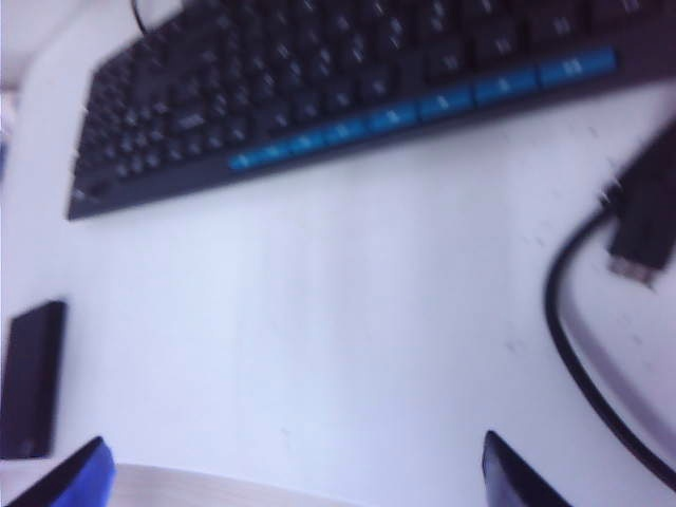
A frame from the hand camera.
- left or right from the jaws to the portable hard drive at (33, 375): left
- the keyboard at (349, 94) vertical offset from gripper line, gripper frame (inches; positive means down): -1.2
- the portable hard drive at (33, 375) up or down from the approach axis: down
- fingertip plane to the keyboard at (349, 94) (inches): 5.9
